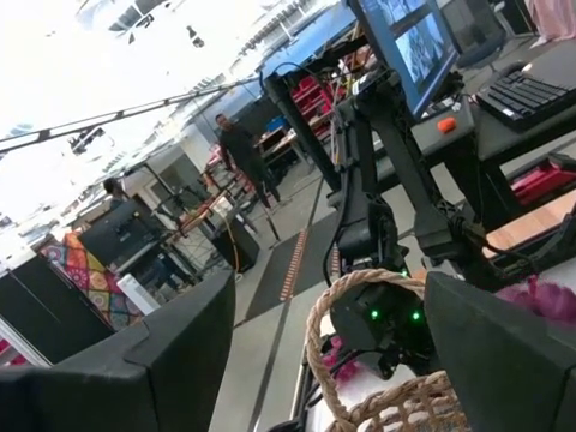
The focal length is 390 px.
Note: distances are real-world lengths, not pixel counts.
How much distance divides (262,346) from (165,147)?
300.3cm

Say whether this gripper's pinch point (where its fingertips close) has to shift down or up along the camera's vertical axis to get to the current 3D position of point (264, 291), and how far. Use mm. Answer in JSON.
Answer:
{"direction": "down", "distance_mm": 688}

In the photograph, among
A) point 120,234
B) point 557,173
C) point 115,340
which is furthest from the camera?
point 120,234

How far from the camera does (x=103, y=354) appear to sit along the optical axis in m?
0.062

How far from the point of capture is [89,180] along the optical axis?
4.629m

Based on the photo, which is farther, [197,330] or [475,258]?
[475,258]

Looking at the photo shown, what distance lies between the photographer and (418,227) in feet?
2.069

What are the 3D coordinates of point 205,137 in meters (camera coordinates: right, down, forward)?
(-1.041, -0.997, 4.968)

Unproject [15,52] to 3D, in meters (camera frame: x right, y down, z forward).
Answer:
(-2.206, -1.324, 3.169)

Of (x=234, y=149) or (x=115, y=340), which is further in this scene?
(x=234, y=149)

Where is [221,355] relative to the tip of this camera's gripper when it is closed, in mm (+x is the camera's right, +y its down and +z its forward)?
(-28, 13, -16)

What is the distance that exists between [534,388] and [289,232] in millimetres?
4587

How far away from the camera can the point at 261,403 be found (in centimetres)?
227.8

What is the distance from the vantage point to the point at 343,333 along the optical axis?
0.470m

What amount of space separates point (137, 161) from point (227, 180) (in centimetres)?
111.1

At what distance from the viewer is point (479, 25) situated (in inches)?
164.24

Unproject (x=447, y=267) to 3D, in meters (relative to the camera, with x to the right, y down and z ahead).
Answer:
(0.288, 0.093, 0.696)

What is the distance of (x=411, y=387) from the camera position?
32.4 centimetres

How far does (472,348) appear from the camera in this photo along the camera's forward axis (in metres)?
0.081

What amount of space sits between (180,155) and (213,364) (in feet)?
16.615

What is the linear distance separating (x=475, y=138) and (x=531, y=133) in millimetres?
154

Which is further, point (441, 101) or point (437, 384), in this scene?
point (441, 101)

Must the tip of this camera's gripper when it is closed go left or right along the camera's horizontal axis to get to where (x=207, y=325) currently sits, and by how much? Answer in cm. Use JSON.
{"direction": "left", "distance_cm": 2.9}

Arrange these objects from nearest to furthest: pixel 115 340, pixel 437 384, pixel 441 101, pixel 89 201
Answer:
pixel 115 340 < pixel 437 384 < pixel 441 101 < pixel 89 201

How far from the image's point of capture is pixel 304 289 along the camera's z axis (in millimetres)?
3150

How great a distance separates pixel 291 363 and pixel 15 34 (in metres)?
3.185

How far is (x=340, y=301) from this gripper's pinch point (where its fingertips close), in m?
0.350
